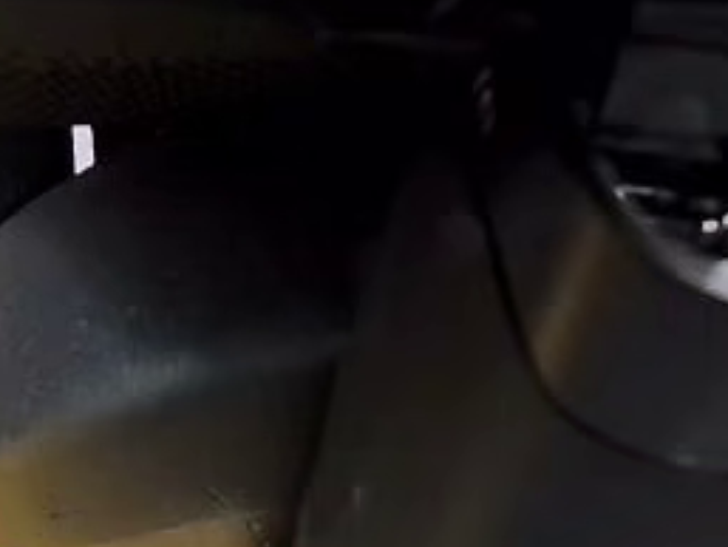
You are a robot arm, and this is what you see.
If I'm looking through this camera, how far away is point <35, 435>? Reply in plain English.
Depth: 8.5 cm.
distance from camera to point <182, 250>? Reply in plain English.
It's roughly 8.6 cm from the lens.
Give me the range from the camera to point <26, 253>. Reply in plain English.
9.5 cm from the camera.
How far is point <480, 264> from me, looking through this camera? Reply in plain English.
I'd say 6.6 cm.
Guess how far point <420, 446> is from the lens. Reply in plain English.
About 7.1 cm.
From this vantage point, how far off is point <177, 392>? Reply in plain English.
It's about 8.0 cm away.
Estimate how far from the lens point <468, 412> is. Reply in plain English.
Close to 6.7 cm.
